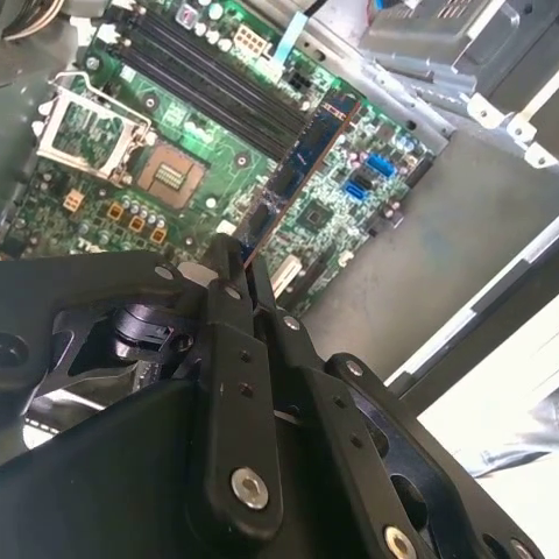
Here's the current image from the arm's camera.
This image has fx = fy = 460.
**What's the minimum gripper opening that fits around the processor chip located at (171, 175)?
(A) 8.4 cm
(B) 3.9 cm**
(B)

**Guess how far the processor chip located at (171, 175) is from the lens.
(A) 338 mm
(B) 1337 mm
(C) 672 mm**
(A)

